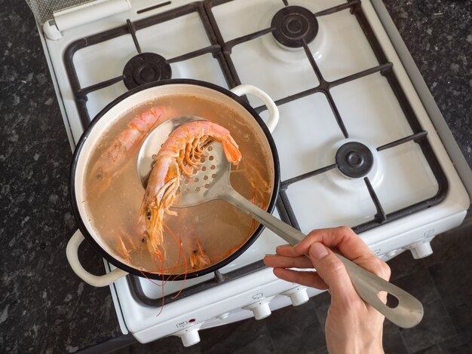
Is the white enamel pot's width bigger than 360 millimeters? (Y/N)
N.

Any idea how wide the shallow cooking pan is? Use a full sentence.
The width across the shallow cooking pan works out to 229 millimeters.

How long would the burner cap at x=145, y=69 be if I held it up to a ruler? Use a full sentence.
At its longest, the burner cap at x=145, y=69 measures roughly 57 millimeters.

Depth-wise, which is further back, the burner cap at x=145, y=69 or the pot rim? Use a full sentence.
Between the burner cap at x=145, y=69 and the pot rim, the more distant from the lens is the burner cap.

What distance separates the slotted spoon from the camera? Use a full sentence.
From where the picture was taken, the slotted spoon is about 765 millimeters away.

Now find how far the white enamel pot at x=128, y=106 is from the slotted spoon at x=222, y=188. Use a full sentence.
distance from the slotted spoon at x=222, y=188 to the white enamel pot at x=128, y=106 is roughly 147 millimeters

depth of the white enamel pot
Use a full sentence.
The white enamel pot is at a depth of 789 millimeters.

